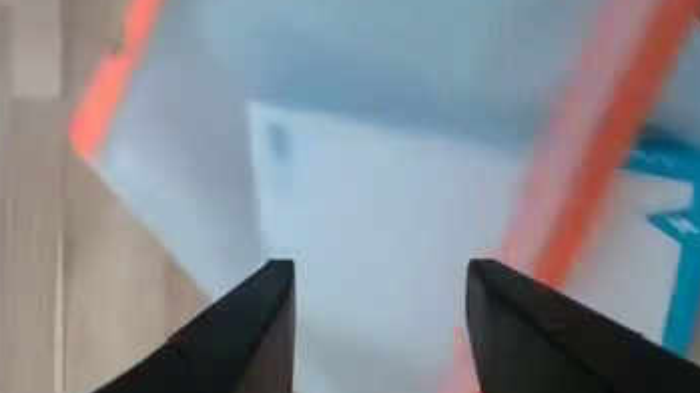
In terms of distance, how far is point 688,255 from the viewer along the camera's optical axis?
181 millimetres

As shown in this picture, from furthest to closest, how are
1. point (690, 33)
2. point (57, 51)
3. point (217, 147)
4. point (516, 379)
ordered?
point (57, 51)
point (217, 147)
point (690, 33)
point (516, 379)

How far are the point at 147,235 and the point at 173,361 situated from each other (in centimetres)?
24.3

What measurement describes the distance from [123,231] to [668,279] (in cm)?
23.3

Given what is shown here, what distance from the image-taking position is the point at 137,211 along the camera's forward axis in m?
0.301

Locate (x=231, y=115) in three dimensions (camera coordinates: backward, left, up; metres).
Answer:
(-0.269, 0.050, 0.034)

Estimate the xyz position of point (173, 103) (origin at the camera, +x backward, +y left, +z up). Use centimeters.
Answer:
(-28.6, 7.9, 4.2)

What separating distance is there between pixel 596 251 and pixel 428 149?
63 millimetres

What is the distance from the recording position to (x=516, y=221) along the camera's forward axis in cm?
20.7

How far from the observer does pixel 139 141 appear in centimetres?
29.8

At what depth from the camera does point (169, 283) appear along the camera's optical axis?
0.961 feet

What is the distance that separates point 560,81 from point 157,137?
178 millimetres

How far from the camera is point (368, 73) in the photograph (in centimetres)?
23.3

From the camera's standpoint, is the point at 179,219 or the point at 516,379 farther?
the point at 179,219

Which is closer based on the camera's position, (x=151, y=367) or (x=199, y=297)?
(x=151, y=367)

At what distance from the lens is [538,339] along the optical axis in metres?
0.080

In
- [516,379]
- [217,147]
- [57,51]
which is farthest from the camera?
[57,51]

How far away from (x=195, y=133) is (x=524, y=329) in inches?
8.65

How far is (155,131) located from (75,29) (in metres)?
0.079

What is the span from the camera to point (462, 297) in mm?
218

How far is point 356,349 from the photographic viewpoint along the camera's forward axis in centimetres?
23.9

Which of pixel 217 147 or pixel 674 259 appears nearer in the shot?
pixel 674 259

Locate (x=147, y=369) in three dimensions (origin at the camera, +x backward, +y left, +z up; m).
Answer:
(-0.066, 0.021, -0.018)
